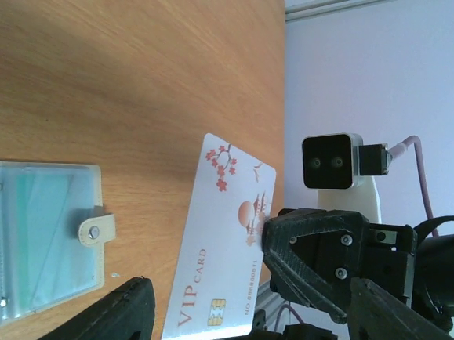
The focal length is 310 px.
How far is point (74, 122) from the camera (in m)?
0.240
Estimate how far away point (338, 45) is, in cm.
79.2
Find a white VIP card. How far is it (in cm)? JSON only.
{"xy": [218, 269], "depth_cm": 13.3}
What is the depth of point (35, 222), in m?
0.205
